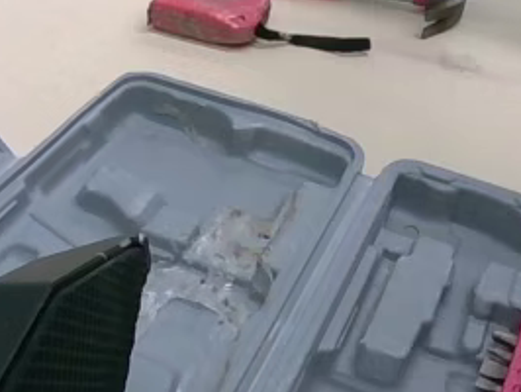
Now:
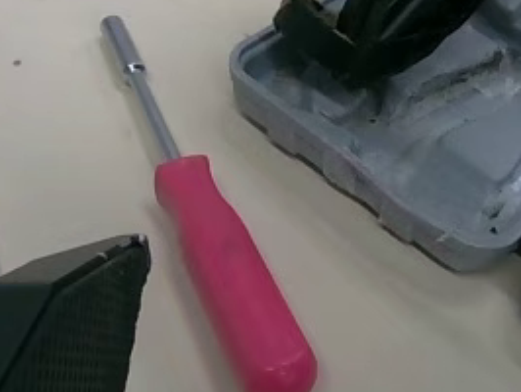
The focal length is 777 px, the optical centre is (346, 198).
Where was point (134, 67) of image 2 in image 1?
out of view
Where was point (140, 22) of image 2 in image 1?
out of view
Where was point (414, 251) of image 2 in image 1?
out of view
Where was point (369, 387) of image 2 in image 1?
out of view
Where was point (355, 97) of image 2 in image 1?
out of view
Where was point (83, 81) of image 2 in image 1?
out of view
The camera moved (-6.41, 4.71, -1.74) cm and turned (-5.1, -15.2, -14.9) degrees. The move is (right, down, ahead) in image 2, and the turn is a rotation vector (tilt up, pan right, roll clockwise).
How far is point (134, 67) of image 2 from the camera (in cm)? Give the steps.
In image 1: out of view, so can't triangulate
Depth by eye ≈ 28.6 cm
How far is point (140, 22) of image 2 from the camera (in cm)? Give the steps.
In image 1: out of view, so can't triangulate
Depth by eye ≈ 31.3 cm
